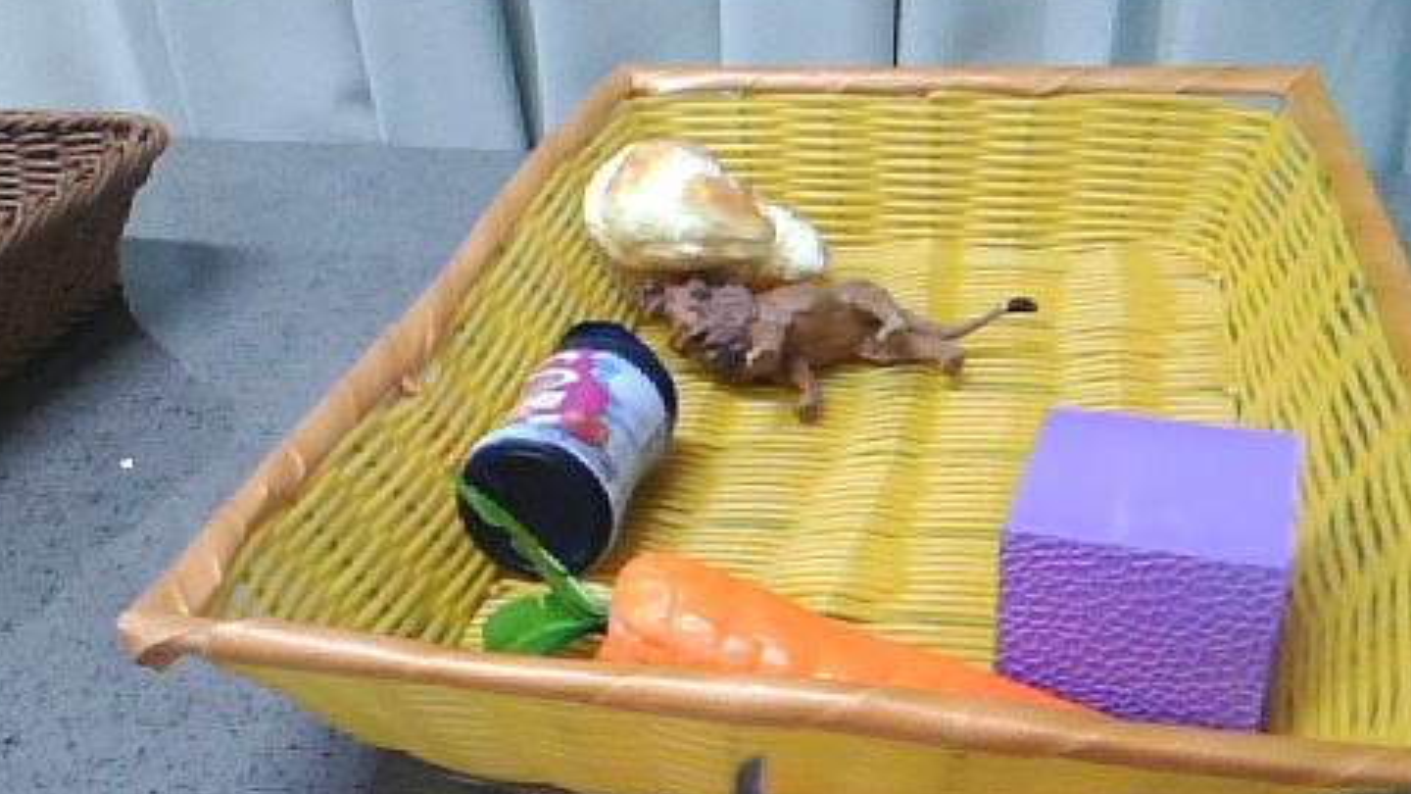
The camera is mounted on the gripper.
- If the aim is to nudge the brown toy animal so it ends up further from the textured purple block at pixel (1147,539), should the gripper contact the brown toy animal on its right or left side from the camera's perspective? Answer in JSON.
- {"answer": "right"}
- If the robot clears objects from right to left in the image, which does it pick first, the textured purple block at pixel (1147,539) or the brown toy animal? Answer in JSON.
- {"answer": "the textured purple block"}
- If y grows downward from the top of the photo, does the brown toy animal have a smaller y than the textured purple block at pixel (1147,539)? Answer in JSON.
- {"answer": "yes"}
